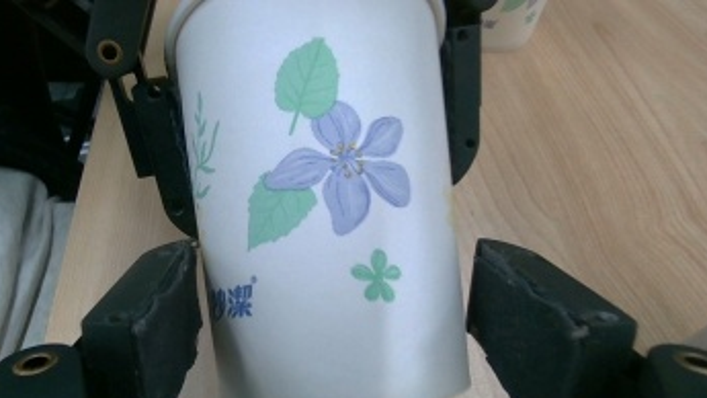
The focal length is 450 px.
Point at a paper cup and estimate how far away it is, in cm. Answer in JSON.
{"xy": [306, 74], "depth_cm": 7.2}
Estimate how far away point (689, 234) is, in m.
0.205
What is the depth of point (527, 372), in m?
0.076
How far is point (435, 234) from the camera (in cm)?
7.8
